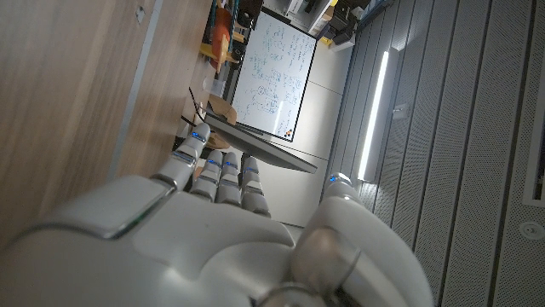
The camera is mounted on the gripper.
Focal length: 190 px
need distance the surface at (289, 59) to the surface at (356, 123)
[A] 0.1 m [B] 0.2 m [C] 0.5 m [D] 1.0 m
[D]
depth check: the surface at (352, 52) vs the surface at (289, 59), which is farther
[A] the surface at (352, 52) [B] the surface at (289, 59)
[A]
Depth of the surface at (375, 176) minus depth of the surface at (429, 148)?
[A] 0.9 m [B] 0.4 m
[B]
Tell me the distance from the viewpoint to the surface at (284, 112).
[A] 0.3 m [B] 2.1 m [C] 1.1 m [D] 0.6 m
[B]
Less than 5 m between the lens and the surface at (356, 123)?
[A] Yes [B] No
[A]
